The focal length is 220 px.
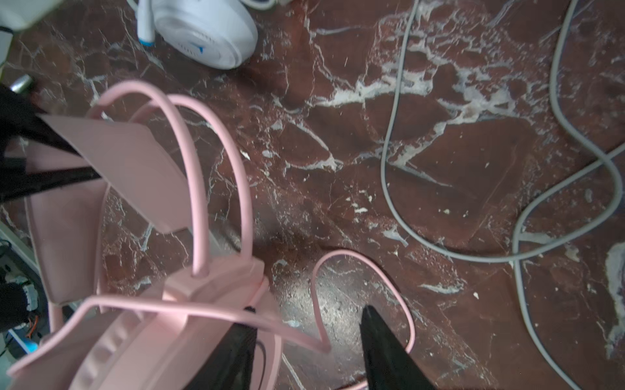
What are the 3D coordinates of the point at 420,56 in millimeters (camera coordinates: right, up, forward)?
(109, 121, 210)

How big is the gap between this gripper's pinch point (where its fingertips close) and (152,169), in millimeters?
115

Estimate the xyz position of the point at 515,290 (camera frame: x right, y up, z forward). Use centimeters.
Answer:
(18.4, -8.2, 19.3)

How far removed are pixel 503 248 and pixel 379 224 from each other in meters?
0.107

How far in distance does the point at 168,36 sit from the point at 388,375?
282mm

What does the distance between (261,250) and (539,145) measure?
278 mm

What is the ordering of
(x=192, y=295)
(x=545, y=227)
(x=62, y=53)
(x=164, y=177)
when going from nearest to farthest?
1. (x=192, y=295)
2. (x=164, y=177)
3. (x=545, y=227)
4. (x=62, y=53)

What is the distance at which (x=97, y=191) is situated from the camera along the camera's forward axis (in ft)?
0.605

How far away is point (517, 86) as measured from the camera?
0.191 m

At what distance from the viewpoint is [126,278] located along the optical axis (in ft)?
0.994

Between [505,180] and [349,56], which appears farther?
[349,56]

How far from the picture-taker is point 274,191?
248mm

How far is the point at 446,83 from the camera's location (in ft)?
0.673

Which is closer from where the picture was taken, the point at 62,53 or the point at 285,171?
the point at 285,171

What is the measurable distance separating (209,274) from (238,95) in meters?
0.217

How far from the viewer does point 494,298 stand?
0.645ft

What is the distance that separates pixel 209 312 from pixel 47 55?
50.8 cm

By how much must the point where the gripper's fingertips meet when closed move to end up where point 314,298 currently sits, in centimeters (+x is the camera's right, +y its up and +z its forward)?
(0.9, -5.8, 14.3)

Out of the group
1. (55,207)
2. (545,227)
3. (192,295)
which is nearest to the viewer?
(192,295)

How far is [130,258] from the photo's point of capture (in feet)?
0.988

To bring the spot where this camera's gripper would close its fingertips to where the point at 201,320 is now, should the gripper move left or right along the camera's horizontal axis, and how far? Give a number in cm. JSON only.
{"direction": "left", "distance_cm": 4.2}

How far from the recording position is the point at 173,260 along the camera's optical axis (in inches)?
11.14

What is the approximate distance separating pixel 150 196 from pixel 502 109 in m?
0.276

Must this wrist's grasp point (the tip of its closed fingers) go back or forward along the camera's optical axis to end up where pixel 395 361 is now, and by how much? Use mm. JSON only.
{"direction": "back", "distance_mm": 30}

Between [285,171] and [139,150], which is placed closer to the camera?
[139,150]

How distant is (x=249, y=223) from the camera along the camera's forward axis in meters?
0.120

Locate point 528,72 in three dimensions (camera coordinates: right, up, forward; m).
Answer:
(0.192, 0.095, 0.189)
